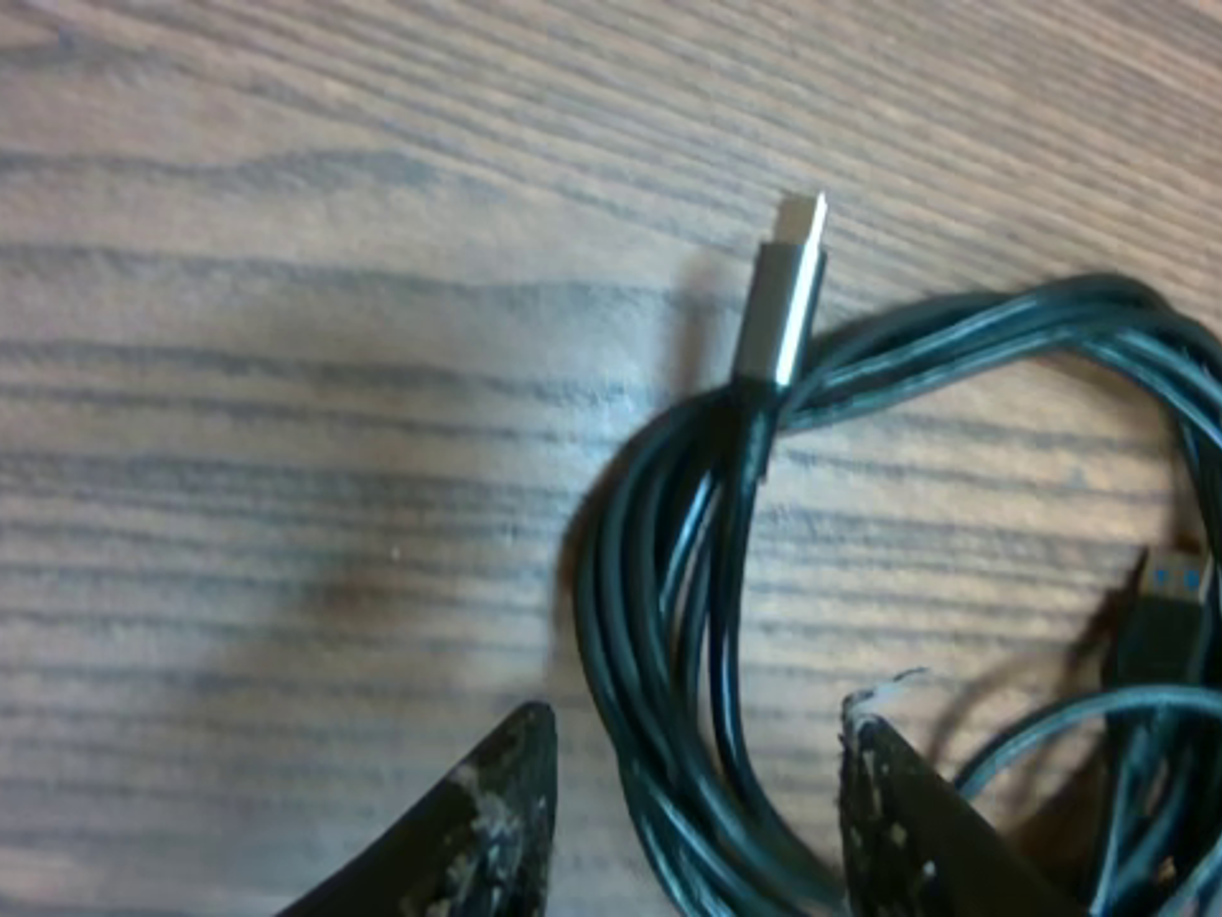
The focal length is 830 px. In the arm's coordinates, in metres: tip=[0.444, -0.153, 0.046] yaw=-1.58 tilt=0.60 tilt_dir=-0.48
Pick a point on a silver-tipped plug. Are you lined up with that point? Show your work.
Silver-tipped plug: at (787, 278)
Spot straight below the gripper: (643, 695)
Error right in the picture ≈ 0.018 m
Error up in the picture ≈ 0.063 m
Picture right, in the arm's axes = (cos(yaw), sin(yaw)) = (cos(-1.58), sin(-1.58)) = (-0.009, -1.000)
Picture up, in the arm's axes = (-sin(yaw), cos(yaw)) = (1.000, -0.009)
Move = error right × picture right + error up × picture up = 0.018 × (-0.009, -1.000) + 0.063 × (1.000, -0.009) = (0.063, -0.019) m
Goal = tip + move = (0.444, -0.153) + (0.063, -0.019) = (0.507, -0.172) m
Length of the move = √(0.063² + (-0.019)²) = 0.066 m
Lined up (within 0.02 m)? 0.066 ≥ 0.02, so no
